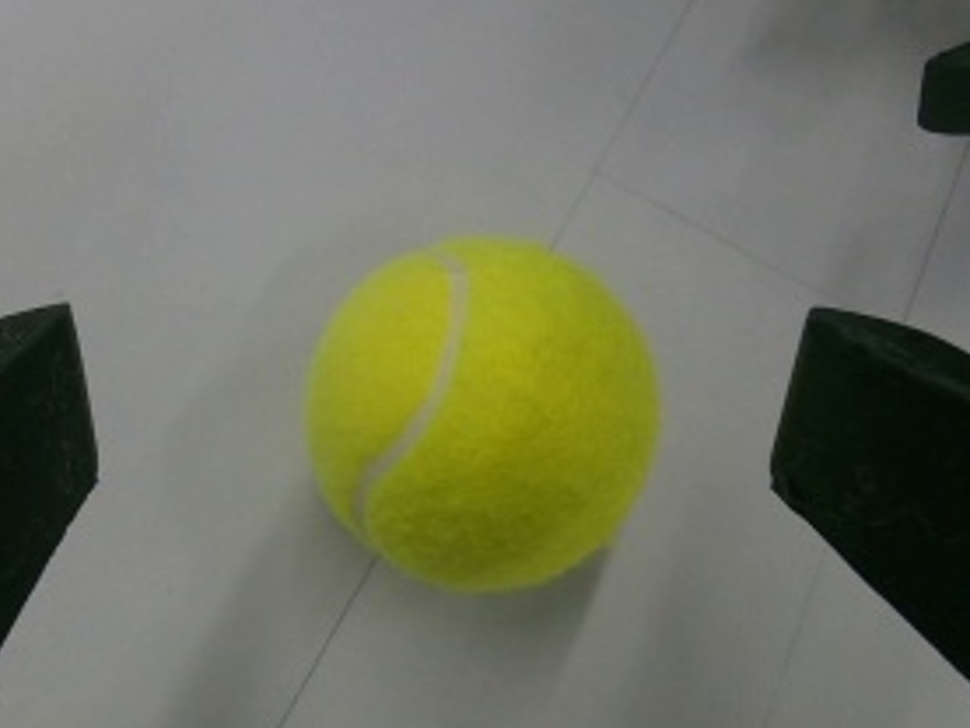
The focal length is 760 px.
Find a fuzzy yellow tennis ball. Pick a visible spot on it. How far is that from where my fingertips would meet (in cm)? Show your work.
Where the fingertips would meet: pixel (418, 373), depth ≈ 10.8 cm
Fuzzy yellow tennis ball: pixel (481, 386), depth ≈ 11.7 cm
Forward = object depth - fingertip depth = 11.7 - 10.8 = 0.9 cm
Right of the fingertips ≈ 1.0 cm
Down from the fingertips ≈ 0.2 cm
Straight-line distance = √(forward² + right² + down²) = √(0.9² + 1.0² + 0.2²) = 1.4 cm
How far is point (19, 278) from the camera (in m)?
0.184
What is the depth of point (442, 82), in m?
0.217
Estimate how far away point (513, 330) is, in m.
0.120
